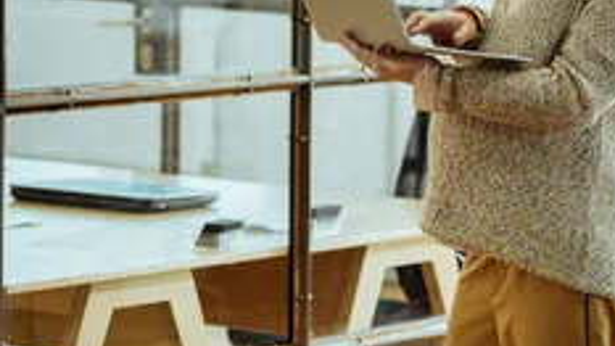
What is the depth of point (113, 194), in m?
5.251
